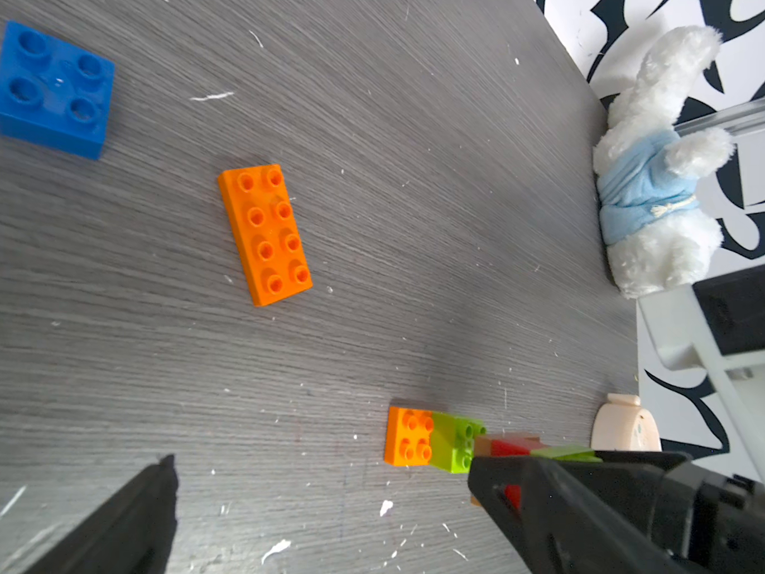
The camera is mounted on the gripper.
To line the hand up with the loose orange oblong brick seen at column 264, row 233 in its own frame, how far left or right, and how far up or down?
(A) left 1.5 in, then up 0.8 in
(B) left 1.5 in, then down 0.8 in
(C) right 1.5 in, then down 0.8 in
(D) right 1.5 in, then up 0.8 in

(A) left 1.5 in, then up 0.8 in

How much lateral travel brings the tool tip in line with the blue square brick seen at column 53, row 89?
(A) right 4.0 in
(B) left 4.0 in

(B) left 4.0 in

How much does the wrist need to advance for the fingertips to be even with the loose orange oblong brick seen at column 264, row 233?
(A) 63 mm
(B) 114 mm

(B) 114 mm

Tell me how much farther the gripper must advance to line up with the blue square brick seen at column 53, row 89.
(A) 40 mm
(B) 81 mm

(B) 81 mm

